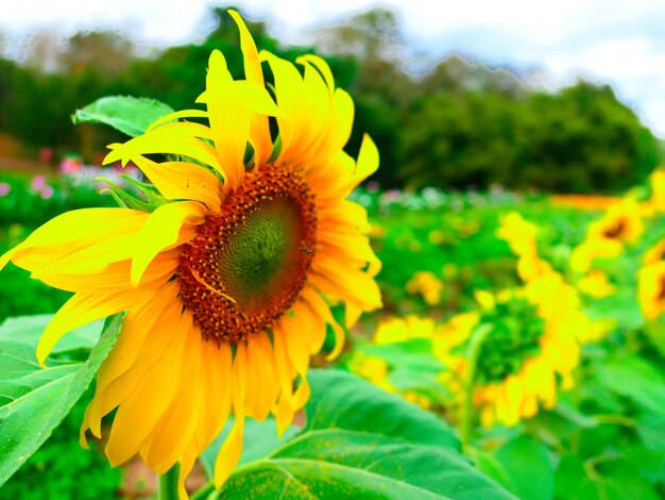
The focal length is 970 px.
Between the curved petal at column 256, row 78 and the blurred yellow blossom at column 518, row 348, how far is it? 39.5 centimetres
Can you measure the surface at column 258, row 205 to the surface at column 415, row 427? 18.1 centimetres
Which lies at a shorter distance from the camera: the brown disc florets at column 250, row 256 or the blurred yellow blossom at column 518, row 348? the brown disc florets
